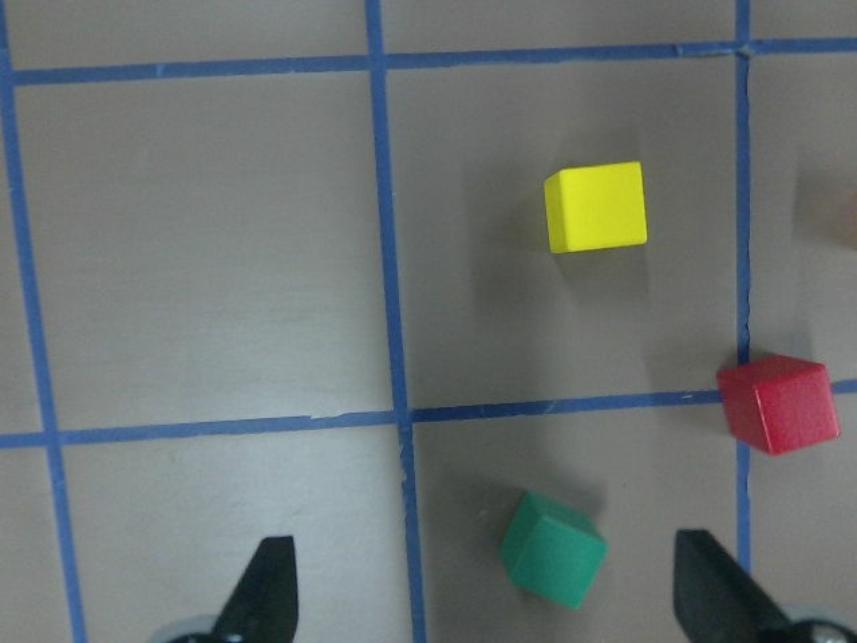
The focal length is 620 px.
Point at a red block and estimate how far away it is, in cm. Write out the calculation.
Pixel: (778, 398)
Endpoints: (767, 358), (790, 450)
Size in the image = sqrt((790 - 767)^2 + (450 - 358)^2) = 95 px
True size ≈ 6.5 cm
Distance = focal length * true size / size in the image = 620 * 6.5 / 95 = 42.4 cm
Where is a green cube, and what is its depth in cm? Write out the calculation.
Pixel: (552, 549)
Endpoints: (508, 530), (596, 570)
Size in the image = sqrt((596 - 508)^2 + (570 - 530)^2) = 97 px
True size ≈ 6.1 cm
Distance = focal length * true size / size in the image = 620 * 6.1 / 97 = 39.0 cm
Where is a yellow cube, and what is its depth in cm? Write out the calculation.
Pixel: (596, 204)
Endpoints: (546, 212), (643, 202)
Size in the image = sqrt((643 - 546)^2 + (212 - 202)^2) = 98 px
True size ≈ 6.2 cm
Distance = focal length * true size / size in the image = 620 * 6.2 / 98 = 39.2 cm
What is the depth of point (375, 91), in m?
0.41
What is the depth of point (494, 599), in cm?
45.2
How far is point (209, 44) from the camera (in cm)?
40.2
